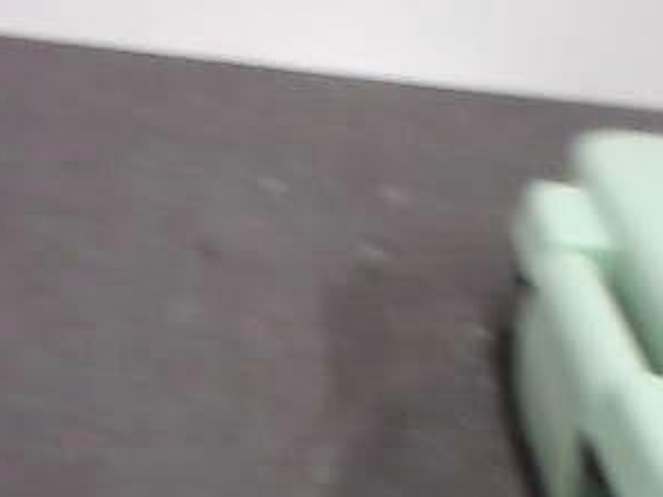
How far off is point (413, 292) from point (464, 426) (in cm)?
9.8

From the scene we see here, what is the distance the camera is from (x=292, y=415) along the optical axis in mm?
362

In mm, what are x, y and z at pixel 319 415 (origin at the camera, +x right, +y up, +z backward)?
(-5, -60, -363)

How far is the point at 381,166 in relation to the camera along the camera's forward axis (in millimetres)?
581

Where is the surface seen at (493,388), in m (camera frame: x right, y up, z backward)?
(0.063, -0.054, -0.389)

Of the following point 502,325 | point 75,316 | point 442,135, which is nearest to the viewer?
point 75,316

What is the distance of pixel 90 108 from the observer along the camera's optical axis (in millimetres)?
609

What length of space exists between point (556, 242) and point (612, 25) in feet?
1.370

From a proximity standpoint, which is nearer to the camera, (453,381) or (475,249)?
(453,381)

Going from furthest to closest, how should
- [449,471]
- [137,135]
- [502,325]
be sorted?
[137,135] → [502,325] → [449,471]

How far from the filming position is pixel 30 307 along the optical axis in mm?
407

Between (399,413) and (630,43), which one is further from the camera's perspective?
(630,43)

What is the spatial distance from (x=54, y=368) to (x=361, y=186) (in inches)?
8.92

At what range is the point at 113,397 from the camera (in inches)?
14.21

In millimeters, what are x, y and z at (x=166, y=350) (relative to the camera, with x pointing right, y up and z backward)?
(-63, -39, -391)

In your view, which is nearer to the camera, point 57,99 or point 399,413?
point 399,413

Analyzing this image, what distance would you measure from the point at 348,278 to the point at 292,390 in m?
0.095

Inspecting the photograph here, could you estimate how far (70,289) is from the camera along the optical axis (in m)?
0.423

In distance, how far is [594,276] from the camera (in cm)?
32.3

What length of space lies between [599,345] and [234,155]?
32.1 cm

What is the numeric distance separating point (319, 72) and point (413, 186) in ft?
0.613

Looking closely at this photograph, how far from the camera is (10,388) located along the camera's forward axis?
0.359 m

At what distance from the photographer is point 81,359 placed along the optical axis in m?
0.379
